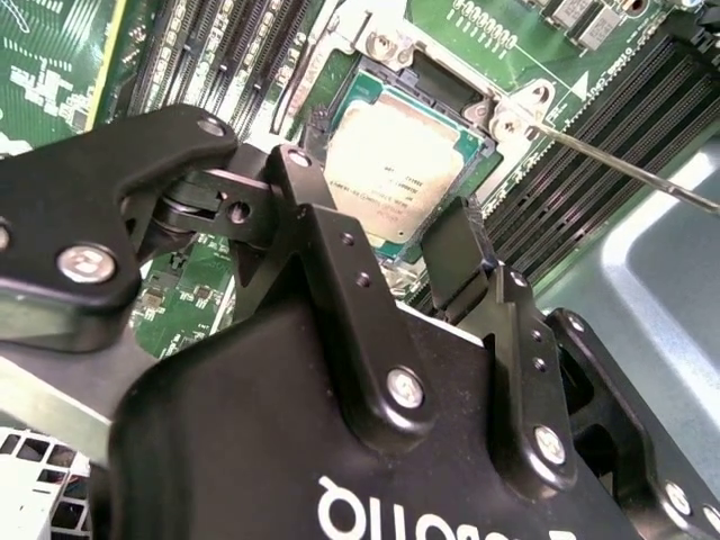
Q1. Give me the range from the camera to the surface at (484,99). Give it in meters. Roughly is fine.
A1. 0.13

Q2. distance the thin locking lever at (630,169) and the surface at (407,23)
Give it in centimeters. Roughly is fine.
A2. 7

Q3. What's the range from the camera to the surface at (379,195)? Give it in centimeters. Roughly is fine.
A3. 15

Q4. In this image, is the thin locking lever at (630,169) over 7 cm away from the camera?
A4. yep

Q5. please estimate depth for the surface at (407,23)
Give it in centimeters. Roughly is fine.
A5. 12

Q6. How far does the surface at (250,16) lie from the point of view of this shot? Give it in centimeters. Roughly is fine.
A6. 12

